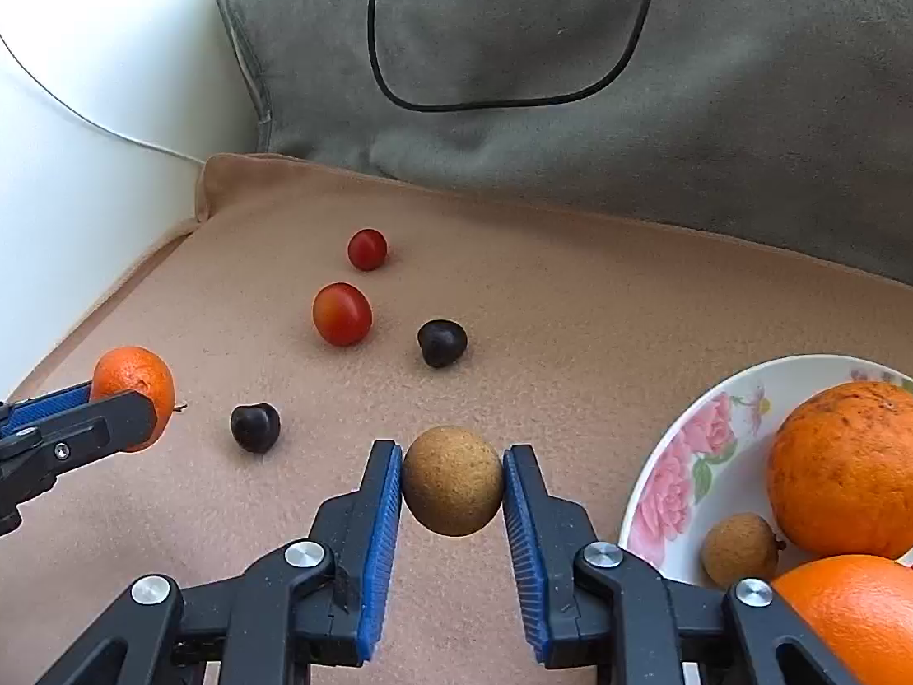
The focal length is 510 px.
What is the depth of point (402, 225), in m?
0.343
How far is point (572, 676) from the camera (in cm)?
13.8
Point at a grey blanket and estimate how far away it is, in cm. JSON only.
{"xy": [690, 82], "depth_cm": 19.7}
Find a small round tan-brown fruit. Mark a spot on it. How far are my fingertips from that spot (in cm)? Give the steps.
Where the fingertips would meet: at (449, 469), depth ~ 12.9 cm
Small round tan-brown fruit: at (454, 491), depth ~ 11.1 cm
Forward = object depth - fingertip depth = 11.1 - 12.9 = -1.8 cm
Right of the fingertips ~ 0.1 cm
Down from the fingertips ~ 0.0 cm
Distance = sqrt(forward**2 + right**2 + down**2) = sqrt((-1.8)**2 + 0.1**2 + 0.0**2) = 1.8 cm
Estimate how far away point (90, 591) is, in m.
0.181
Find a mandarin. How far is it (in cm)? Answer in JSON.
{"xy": [142, 383], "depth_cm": 16.1}
